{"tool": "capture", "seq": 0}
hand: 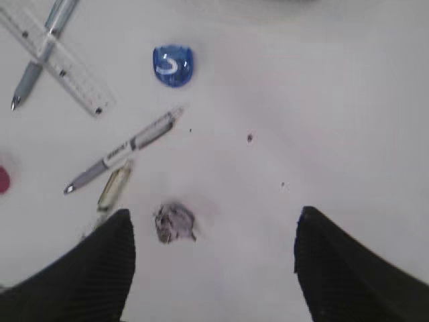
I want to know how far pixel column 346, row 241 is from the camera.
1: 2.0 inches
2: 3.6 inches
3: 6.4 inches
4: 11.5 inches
2

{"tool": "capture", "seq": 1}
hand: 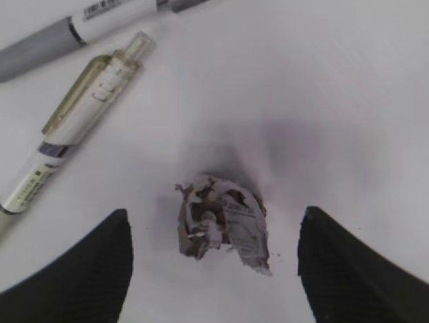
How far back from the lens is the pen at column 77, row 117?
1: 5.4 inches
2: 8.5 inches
1

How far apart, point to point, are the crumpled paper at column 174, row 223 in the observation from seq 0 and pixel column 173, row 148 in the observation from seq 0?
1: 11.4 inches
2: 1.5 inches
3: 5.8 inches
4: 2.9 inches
4

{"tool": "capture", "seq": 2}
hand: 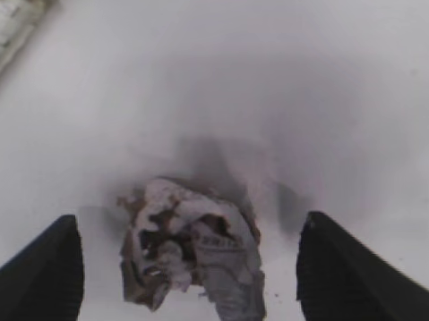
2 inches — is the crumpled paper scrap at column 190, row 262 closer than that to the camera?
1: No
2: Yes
1

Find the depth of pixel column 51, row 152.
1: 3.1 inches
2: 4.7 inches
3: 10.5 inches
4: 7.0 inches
2

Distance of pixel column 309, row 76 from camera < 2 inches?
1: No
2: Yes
1

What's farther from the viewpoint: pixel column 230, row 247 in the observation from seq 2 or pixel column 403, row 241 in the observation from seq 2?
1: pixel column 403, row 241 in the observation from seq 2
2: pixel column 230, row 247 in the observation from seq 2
1

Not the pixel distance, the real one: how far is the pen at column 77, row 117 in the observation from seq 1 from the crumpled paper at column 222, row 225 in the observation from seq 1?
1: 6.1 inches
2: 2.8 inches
2

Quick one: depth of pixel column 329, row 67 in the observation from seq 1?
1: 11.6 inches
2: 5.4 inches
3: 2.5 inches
2

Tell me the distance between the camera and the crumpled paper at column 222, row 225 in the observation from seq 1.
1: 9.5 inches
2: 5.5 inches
2

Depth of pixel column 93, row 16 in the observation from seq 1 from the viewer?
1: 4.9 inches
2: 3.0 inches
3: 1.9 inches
1

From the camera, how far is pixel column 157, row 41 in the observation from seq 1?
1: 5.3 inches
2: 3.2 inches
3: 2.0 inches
1

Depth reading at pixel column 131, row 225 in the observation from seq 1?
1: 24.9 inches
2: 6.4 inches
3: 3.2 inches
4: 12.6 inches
2

